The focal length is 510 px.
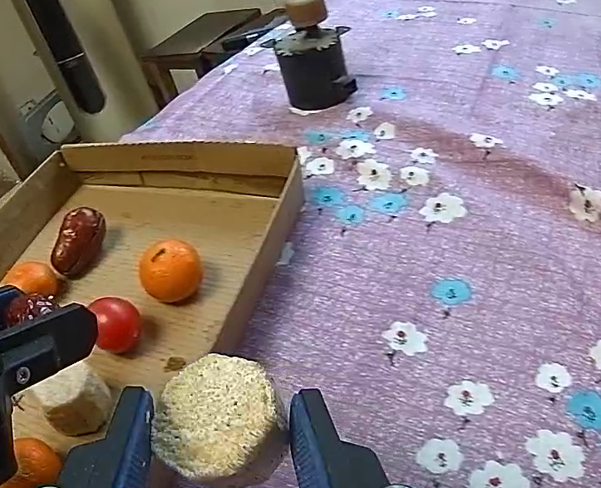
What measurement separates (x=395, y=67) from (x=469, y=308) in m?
0.28

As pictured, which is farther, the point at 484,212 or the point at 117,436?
the point at 484,212

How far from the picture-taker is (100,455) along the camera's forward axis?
0.280ft

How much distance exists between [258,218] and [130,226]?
0.09 metres

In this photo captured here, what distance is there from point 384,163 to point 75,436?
9.87 inches

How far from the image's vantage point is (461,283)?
258 millimetres

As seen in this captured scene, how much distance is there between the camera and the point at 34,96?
1967mm

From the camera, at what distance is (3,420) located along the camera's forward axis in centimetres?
8.7

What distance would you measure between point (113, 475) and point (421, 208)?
10.15 inches

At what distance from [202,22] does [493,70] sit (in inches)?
58.47

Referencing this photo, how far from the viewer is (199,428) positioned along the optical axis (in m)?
0.11

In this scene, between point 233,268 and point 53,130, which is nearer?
point 233,268

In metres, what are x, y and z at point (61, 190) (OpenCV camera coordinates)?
(-0.190, -0.045, 0.376)

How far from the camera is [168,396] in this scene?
4.64 inches

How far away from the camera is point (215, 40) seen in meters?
1.48

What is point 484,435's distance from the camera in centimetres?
19.6

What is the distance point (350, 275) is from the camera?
0.28 m

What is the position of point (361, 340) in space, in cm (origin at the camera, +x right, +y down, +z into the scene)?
(3.0, 4.6, 24.6)

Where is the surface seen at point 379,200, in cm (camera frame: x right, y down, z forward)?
(5.0, -2.7, 32.0)

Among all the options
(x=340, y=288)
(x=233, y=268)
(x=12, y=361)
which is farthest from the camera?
(x=233, y=268)

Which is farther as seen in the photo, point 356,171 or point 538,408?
point 356,171

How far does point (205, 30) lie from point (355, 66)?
1.28 meters

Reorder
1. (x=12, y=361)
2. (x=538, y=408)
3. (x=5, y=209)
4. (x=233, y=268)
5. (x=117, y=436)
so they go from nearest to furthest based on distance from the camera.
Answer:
(x=117, y=436) → (x=12, y=361) → (x=538, y=408) → (x=233, y=268) → (x=5, y=209)
